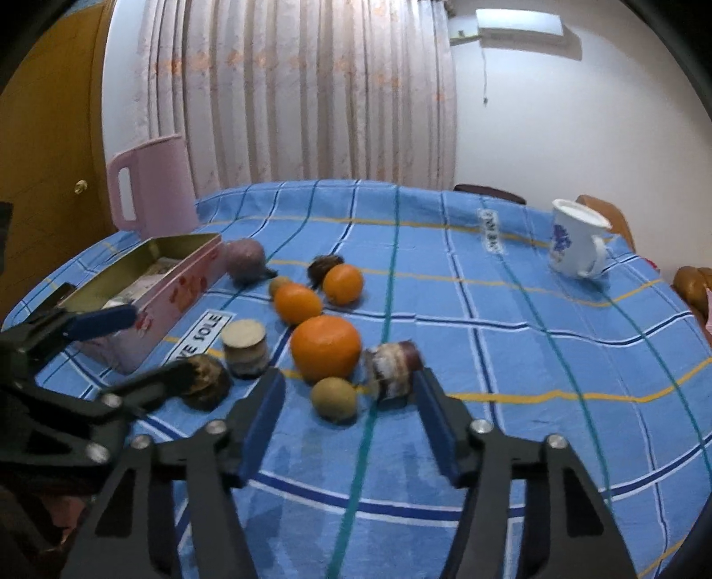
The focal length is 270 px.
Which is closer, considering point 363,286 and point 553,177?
point 363,286

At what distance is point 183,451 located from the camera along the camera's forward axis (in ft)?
0.21

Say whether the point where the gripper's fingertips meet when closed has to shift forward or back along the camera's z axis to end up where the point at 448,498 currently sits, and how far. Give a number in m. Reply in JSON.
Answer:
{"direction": "back", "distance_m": 0.025}

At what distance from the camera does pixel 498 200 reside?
0.41m

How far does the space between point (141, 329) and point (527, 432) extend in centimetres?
30.0

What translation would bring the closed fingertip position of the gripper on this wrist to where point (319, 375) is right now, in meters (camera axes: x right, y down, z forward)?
(-0.018, 0.007, 0.035)

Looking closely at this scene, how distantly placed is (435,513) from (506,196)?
7.539ft

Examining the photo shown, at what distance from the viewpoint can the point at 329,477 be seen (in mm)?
121

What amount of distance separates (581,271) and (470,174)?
2.43 m

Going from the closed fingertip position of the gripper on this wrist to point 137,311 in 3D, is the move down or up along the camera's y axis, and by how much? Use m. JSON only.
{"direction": "up", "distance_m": 0.031}

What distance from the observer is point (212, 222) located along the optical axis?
0.51 meters

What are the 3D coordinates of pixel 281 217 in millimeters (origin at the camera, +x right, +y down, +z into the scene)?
(-121, -159, 469)

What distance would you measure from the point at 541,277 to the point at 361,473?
33.0cm

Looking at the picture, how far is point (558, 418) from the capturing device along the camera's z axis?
12.6 cm

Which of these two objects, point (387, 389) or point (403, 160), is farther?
point (403, 160)

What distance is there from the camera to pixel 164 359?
0.621ft

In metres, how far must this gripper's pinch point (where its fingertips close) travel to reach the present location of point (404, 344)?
0.05

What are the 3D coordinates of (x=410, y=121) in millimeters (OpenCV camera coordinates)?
(480, -1412, 1713)

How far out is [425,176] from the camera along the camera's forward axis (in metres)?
2.03

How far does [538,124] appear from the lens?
1.52 m

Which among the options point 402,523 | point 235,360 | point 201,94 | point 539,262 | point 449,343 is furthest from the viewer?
point 201,94

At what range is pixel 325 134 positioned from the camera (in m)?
1.31

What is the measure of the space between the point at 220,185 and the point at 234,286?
3.310ft

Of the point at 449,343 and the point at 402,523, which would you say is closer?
the point at 402,523

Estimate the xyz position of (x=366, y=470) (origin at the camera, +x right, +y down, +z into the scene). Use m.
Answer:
(0.010, 0.085, 0.123)

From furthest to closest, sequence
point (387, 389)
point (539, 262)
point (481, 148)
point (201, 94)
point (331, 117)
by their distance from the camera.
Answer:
point (481, 148) > point (331, 117) > point (201, 94) > point (539, 262) > point (387, 389)

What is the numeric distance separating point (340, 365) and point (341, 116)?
5.033 ft
